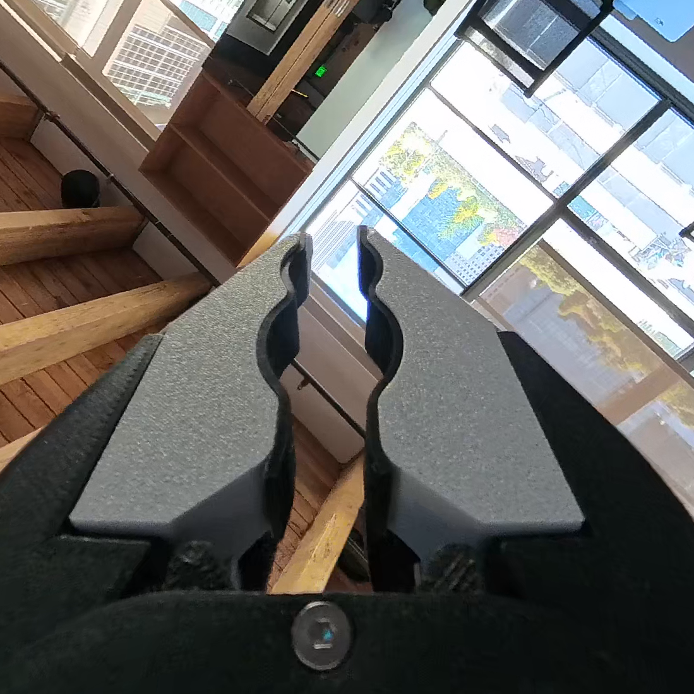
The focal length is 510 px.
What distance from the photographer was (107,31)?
359.9cm

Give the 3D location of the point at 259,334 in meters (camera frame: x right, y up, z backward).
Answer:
(-0.016, 0.004, -0.095)

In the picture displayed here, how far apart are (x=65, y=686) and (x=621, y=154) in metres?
3.589

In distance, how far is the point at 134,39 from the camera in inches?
139.86

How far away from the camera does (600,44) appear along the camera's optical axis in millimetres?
2795

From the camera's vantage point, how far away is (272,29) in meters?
2.733

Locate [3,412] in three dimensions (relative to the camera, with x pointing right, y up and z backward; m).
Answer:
(-1.554, -0.255, -2.333)

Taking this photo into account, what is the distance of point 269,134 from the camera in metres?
2.976

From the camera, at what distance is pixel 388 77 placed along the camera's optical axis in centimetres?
265.8

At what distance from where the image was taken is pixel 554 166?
310.5 centimetres

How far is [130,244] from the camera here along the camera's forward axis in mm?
3812

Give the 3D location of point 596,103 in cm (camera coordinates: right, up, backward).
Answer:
(151.3, 151.5, -292.3)

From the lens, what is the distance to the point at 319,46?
2.667 metres
